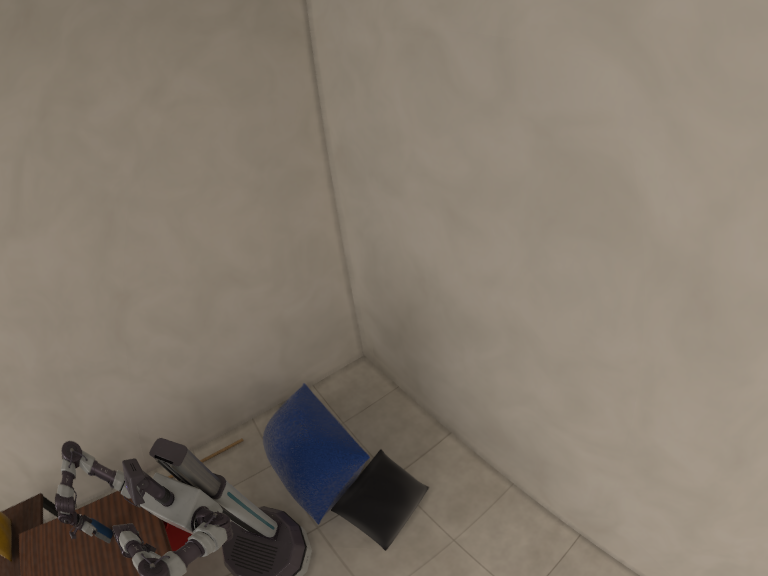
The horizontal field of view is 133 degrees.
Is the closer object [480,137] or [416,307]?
[480,137]

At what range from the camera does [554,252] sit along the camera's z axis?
3.359ft

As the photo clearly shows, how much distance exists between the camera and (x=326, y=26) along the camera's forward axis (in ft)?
4.598

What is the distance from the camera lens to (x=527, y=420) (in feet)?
4.846

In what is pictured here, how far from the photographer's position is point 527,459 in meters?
1.592

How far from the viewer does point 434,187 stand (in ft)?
4.501

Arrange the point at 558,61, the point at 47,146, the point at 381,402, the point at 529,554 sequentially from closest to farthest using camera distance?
the point at 558,61, the point at 47,146, the point at 529,554, the point at 381,402

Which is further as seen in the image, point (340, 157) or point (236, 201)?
point (340, 157)

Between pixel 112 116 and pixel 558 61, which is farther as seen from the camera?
pixel 112 116

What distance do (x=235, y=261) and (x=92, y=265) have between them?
0.894 m

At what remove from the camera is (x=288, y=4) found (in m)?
1.368

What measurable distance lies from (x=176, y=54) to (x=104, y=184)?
76.5cm

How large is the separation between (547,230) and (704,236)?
1.739 feet

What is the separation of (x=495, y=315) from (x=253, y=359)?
5.650ft

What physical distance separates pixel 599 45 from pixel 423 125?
0.788 meters

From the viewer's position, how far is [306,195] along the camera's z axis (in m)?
2.019

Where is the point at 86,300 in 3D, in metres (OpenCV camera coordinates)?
(-1.688, 0.071, 1.349)

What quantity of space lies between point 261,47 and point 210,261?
4.223ft

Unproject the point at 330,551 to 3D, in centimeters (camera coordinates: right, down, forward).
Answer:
(-32.4, 159.8, 155.2)

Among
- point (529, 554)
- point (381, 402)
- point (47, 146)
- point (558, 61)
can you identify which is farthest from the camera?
point (381, 402)

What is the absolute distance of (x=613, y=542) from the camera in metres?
1.167

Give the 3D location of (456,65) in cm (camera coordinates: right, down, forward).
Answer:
(25.8, -79.3, 98.0)

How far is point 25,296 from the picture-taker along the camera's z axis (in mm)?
1066
